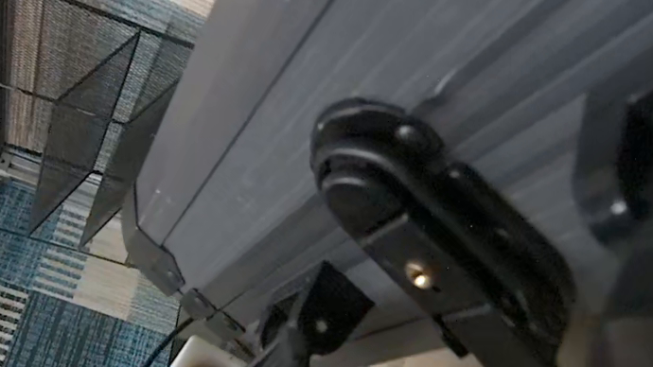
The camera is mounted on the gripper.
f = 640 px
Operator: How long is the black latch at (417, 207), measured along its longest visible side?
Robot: I make the black latch at (417, 207) about 6.0 centimeters.
